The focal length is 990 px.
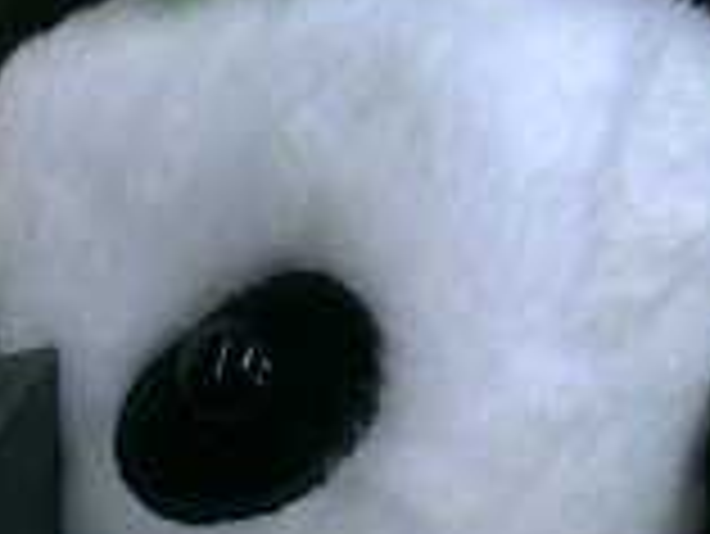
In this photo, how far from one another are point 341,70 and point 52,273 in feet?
0.123

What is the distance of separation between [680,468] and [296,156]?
0.050m

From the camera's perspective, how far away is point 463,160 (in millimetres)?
103

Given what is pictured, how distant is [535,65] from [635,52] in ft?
0.038

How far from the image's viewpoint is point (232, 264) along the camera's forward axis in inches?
4.27

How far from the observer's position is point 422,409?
0.077 metres

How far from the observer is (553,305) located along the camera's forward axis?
3.13 inches

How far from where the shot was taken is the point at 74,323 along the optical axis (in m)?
0.097

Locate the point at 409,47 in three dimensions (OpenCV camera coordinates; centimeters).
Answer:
(0.6, -2.3, 10.7)

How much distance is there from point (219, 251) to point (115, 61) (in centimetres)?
2.7

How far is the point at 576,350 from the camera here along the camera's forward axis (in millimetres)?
79

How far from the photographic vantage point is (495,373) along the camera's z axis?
0.077m

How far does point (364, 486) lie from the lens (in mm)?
77

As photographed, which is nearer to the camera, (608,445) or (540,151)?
(608,445)

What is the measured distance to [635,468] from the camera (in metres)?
0.079

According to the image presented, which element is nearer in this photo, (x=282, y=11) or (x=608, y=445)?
(x=608, y=445)

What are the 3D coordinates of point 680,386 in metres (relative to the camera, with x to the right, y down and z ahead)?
(0.027, 0.010, 0.083)

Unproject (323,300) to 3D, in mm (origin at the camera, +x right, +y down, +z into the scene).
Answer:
(-4, 4, 106)

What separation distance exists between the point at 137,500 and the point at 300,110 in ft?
0.151

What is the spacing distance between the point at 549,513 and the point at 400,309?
0.065ft
